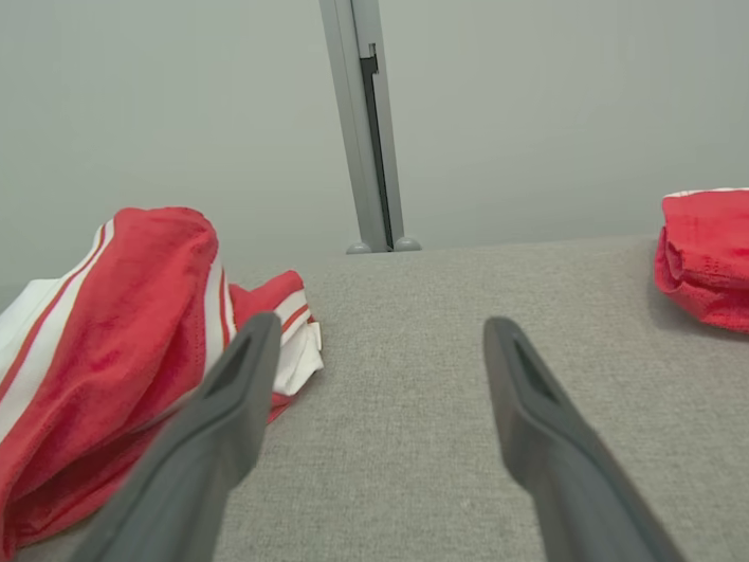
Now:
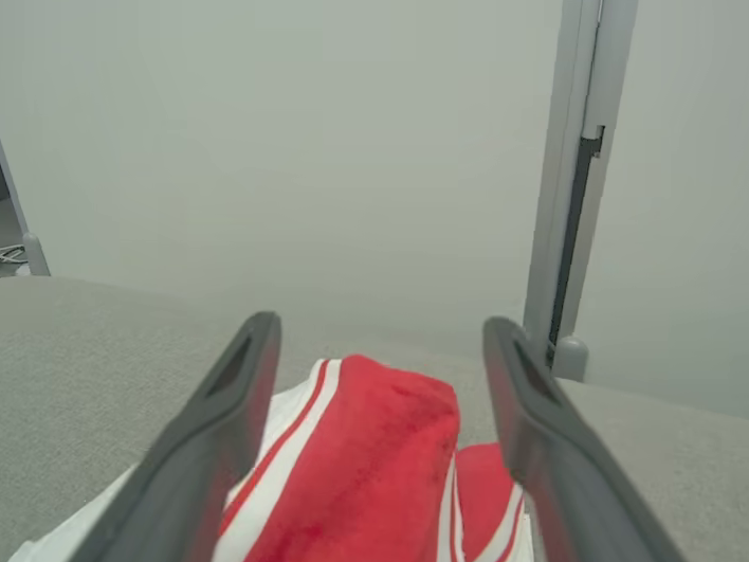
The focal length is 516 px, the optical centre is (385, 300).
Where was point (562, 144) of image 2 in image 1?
[345, 67]
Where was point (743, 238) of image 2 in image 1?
[509, 116]
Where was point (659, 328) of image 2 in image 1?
[470, 211]
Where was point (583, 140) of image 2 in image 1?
[361, 60]
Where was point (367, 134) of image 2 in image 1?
[173, 95]
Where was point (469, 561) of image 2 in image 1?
[238, 326]
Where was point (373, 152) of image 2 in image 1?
[184, 111]
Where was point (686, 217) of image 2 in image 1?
[461, 109]
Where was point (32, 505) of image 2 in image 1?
out of view
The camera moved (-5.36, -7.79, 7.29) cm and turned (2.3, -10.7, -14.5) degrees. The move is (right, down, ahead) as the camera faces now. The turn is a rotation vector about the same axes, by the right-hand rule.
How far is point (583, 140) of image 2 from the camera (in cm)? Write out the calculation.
Same point in image 1: (361, 60)
Lens distortion: small
Without the rotation = (361, 60) rotated by (-2.3, 10.7, 14.5) degrees = (515, 94)
Parallax in x = 515 − 583 = -68 px
Pixels from centre = 515 − 385 = 130 px
Depth = (focal length × move right − pixels from centre × move ahead) ÷ parallax = (516 × (-5.36) − 130 × 7.29) ÷ (-68) = (-2765.76 − 947.7) ÷ (-68) = -3713.46 ÷ (-68) = 54.6 cm
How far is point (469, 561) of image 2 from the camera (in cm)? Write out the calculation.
Same point in image 1: (238, 326)
Lens distortion: small
Without the rotation = (238, 326) rotated by (-2.3, 10.7, 14.5) degrees = (333, 321)
Parallax in y = 321 − 561 = -240 px
Pixels from centre = 321 − 300 = 21 px
Depth = (focal length × move down − pixels from centre × move ahead) ÷ parallax = (516 × (-7.79) − 21 × 7.29) ÷ (-240) = (-4019.64 − 153.09) ÷ (-240) = -4172.73 ÷ (-240) = 17.4 cm
